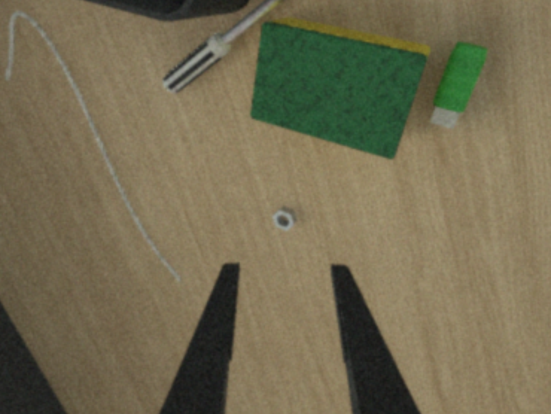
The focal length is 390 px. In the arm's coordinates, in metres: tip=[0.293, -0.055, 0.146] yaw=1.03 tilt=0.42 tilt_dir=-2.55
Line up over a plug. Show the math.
Plug: at (457, 82)
Spot straight below the gripper: (360, 139)
Error right in the picture ≈ 0.052 m
Error up in the picture ≈ 0.046 m
Picture right, in the arm's axes = (cos(yaw), sin(yaw)) = (cos(1.03), sin(1.03)) = (0.515, 0.857)
Picture up, in the arm's axes = (-sin(yaw), cos(yaw)) = (-0.857, 0.515)
Move = error right × picture right + error up × picture up = 0.052 × (0.515, 0.857) + 0.046 × (-0.857, 0.515) = (-0.013, 0.068) m
Target = tip + move = (0.293, -0.055) + (-0.013, 0.068) = (0.280, 0.013) m
Distance to move = √((-0.013)² + 0.068²) = 0.069 m
Lined up before moving (within 0.02 m)? 0.069 ≥ 0.02, so no
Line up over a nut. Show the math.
Nut: at (288, 215)
Spot straight below the gripper: (360, 139)
Error right in the picture ≈ -0.048 m
Error up in the picture ≈ -0.068 m
Picture right, in the arm's axes = (cos(yaw), sin(yaw)) = (cos(1.03), sin(1.03)) = (0.515, 0.857)
Picture up, in the arm's axes = (-sin(yaw), cos(yaw)) = (-0.857, 0.515)
Move = error right × picture right + error up × picture up = -0.048 × (0.515, 0.857) + (-0.068) × (-0.857, 0.515) = (0.034, -0.076) m
Target = tip + move = (0.293, -0.055) + (0.034, -0.076) = (0.327, -0.131) m
Distance to move = √(0.034² + (-0.076)²) = 0.083 m
Lined up before moving (within 0.02 m)? 0.083 ≥ 0.02, so no
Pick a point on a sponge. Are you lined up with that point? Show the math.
Sponge: at (337, 84)
Spot straight below the gripper: (360, 139)
Error right in the picture ≈ -0.010 m
Error up in the picture ≈ 0.045 m
Picture right, in the arm's axes = (cos(yaw), sin(yaw)) = (cos(1.03), sin(1.03)) = (0.515, 0.857)
Picture up, in the arm's axes = (-sin(yaw), cos(yaw)) = (-0.857, 0.515)
Move = error right × picture right + error up × picture up = -0.010 × (0.515, 0.857) + 0.045 × (-0.857, 0.515) = (-0.044, 0.015) m
Target = tip + move = (0.293, -0.055) + (-0.044, 0.015) = (0.249, -0.040) m
Distance to move = √((-0.044)² + 0.015²) = 0.046 m
Lined up (within 0.02 m)? 0.046 ≥ 0.02, so no
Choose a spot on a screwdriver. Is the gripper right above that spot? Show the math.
Screwdriver: at (222, 42)
Spot straight below the gripper: (360, 139)
Error right in the picture ≈ -0.097 m
Error up in the picture ≈ 0.060 m
Picture right, in the arm's axes = (cos(yaw), sin(yaw)) = (cos(1.03), sin(1.03)) = (0.515, 0.857)
Picture up, in the arm's axes = (-sin(yaw), cos(yaw)) = (-0.857, 0.515)
Move = error right × picture right + error up × picture up = -0.097 × (0.515, 0.857) + 0.060 × (-0.857, 0.515) = (-0.101, -0.052) m
Target = tip + move = (0.293, -0.055) + (-0.101, -0.052) = (0.192, -0.107) m
Distance to move = √((-0.101)² + (-0.052)²) = 0.114 m
Lined up (within 0.02 m)? 0.114 ≥ 0.02, so no
